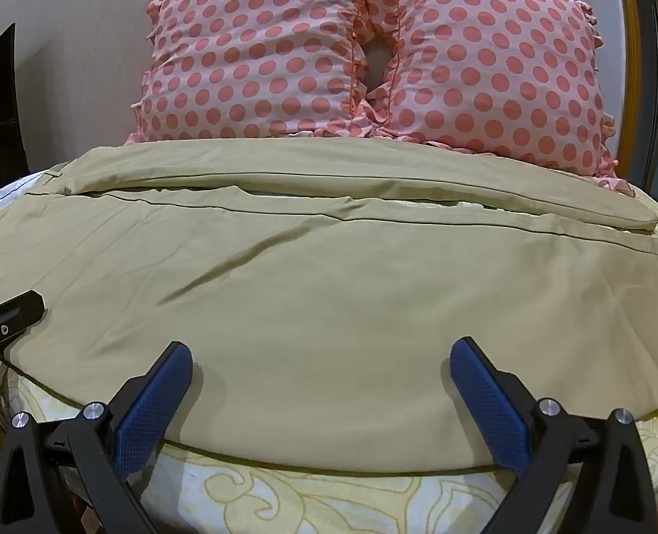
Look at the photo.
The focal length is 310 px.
Operator: Work out whether the surface at x=79, y=164 or the yellow patterned bedsheet @ x=323, y=507 is the more distant one.
Robot: The surface at x=79, y=164.
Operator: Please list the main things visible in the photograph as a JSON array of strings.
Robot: ["polka-dot pillows", "khaki fabric", "patterned bedsheet", "black grippers with blue pads", "wall"]
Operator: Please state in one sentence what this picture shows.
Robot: The picture shows a piece of khaki fabric laid across a bed with two pink polka-dot pillows, viewed from behind a pair of robotic grippers with blue pads.
Operator: What distance separates the surface at x=257, y=426 from the camera, in cm?
Robot: 9.1 cm.
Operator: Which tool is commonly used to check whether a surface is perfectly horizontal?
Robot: A spirit level
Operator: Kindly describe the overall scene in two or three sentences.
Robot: A khaki cloth with dark seam lines is spread over a bed covered by a pale sheet with a yellow scrolling pattern. Two pink pillows with darker polka dots and ruffled edges rest at the far side against a light wall. Black gripper parts with blue pads extend into the foreground.
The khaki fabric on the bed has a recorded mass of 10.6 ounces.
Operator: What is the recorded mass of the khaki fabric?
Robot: The recorded mass of the khaki fabric is 10.6 ounces.
Operator: When you look at this picture and think about how far things are from the camera, which would you say is nearer, the surface at x=474, y=346 or the surface at x=553, y=185?
Robot: The surface at x=474, y=346.
